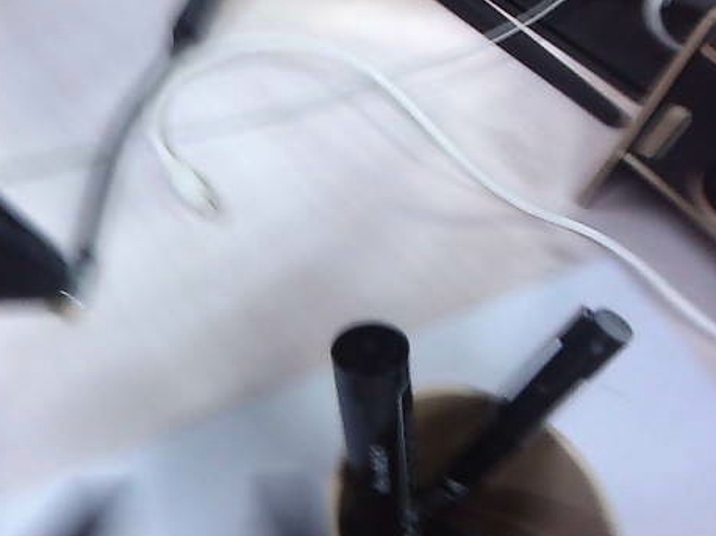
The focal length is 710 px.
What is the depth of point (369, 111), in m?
0.399
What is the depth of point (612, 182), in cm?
37.6
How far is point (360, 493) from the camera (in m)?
0.182
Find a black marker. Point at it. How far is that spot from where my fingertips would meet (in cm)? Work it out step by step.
Where the fingertips would meet: at (199, 483), depth ≈ 9.6 cm
Black marker: at (369, 350), depth ≈ 16.5 cm
Forward = object depth − fingertip depth = 16.5 − 9.6 = 6.9 cm
Right of the fingertips ≈ 3.3 cm
Down from the fingertips ≈ -0.4 cm
Straight-line distance = √(forward² + right² + down²) = √(6.9² + 3.3² + (-0.4)²) = 7.7 cm
